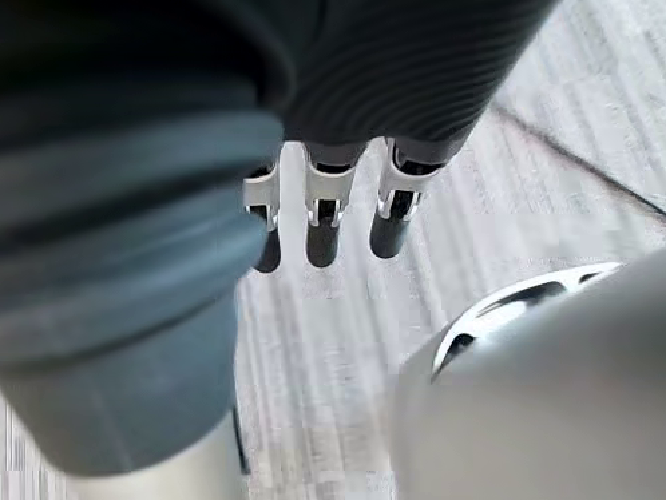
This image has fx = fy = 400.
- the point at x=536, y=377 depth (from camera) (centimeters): 16.3
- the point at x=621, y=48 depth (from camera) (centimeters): 59.2
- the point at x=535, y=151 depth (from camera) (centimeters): 58.9
